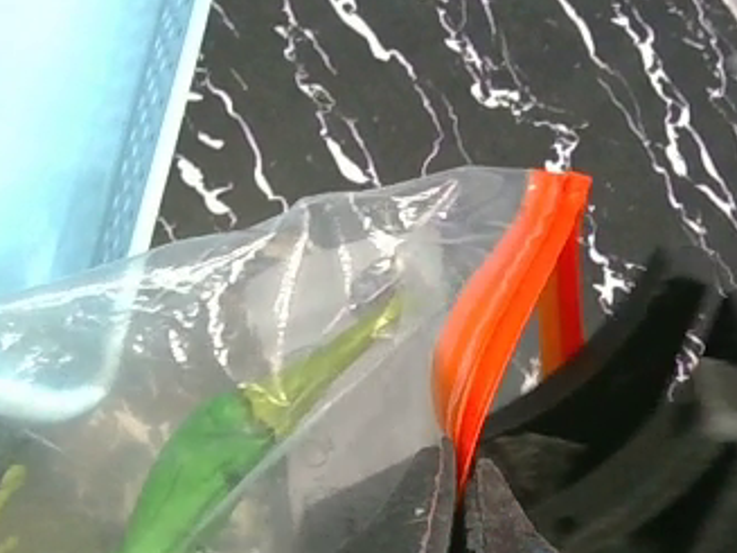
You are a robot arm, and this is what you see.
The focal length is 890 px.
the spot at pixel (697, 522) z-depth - 5.7 inches
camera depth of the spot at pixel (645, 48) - 21.9 inches
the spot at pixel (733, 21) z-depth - 23.9 inches
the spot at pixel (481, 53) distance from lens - 19.3 inches
